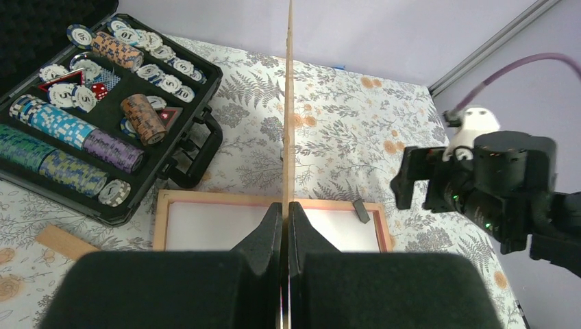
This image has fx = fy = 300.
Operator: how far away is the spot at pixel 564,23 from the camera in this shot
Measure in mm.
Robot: 672 millimeters
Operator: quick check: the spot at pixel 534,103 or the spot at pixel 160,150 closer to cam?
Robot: The spot at pixel 160,150
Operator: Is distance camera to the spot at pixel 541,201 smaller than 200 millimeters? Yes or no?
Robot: No
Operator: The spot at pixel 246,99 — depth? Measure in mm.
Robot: 620 millimeters
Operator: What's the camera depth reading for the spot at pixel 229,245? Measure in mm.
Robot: 480 millimeters
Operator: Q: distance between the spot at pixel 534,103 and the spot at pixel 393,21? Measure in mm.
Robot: 411 millimeters
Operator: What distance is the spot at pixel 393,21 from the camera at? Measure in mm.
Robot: 683 millimeters
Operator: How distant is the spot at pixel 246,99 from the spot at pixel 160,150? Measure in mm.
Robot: 234 millimeters
